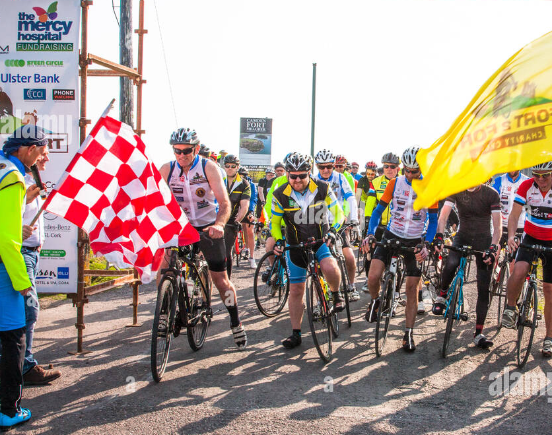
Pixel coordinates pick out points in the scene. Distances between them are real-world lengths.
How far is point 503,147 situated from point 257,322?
5.23m

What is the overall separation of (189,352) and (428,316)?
13.8 ft

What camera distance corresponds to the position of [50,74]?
303 inches

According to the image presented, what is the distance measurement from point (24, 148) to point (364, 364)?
13.5 ft

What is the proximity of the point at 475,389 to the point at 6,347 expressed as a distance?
13.9 feet

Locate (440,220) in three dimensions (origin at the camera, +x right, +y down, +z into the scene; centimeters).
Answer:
(208, 3, 813)

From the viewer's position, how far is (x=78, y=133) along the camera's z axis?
7.64m

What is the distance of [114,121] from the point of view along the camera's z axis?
6.61 metres

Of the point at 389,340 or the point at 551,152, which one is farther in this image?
the point at 389,340

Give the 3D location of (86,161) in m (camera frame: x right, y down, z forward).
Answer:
(-1.77, -0.52, 6.34)

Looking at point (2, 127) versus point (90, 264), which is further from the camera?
point (90, 264)

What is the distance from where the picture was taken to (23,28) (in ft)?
25.3

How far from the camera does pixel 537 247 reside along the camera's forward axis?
7.33 m

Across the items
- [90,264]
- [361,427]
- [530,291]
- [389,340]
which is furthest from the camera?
[90,264]

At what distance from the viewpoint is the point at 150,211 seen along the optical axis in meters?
6.64

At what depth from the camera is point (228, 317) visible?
32.8 ft

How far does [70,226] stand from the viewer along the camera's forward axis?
25.7 ft

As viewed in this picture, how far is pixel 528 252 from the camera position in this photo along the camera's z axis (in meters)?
7.36

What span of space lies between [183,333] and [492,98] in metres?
5.29

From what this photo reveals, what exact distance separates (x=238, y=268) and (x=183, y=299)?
9.22m

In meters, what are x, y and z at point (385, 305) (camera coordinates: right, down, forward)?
(1.28, 1.03, 7.58)

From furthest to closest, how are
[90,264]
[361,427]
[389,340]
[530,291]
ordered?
[90,264] → [389,340] → [530,291] → [361,427]

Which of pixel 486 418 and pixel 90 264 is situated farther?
pixel 90 264
